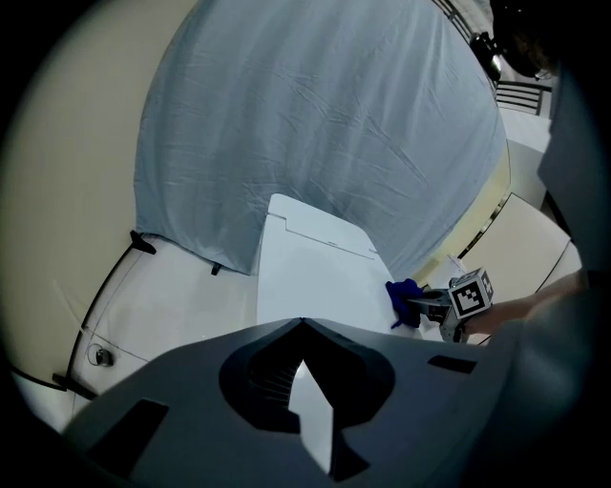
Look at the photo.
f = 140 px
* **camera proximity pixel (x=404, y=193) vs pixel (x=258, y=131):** pixel (x=258, y=131)
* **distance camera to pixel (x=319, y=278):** 25.7cm
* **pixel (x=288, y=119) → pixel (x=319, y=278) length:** 50.6cm
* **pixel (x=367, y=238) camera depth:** 52.7cm
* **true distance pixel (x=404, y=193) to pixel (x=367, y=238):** 31.8cm
